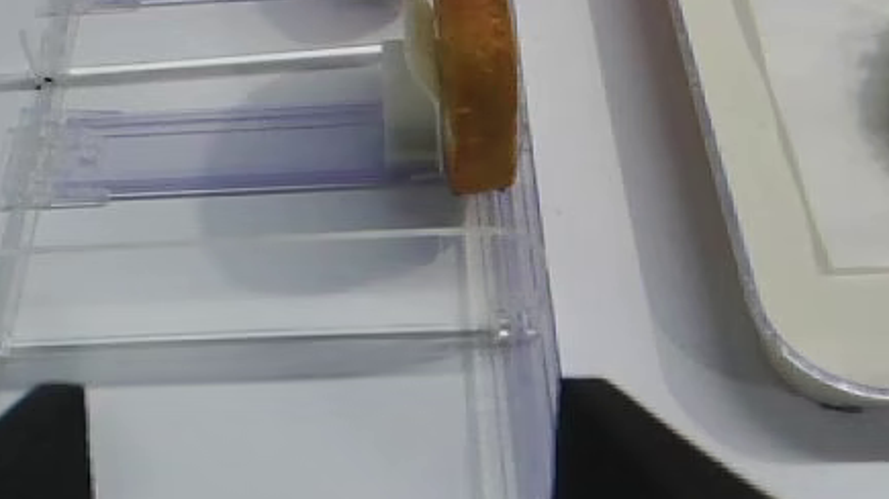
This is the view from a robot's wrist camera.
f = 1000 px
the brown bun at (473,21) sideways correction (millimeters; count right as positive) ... 42
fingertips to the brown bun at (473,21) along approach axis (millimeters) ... 159
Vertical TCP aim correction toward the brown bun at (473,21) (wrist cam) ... up
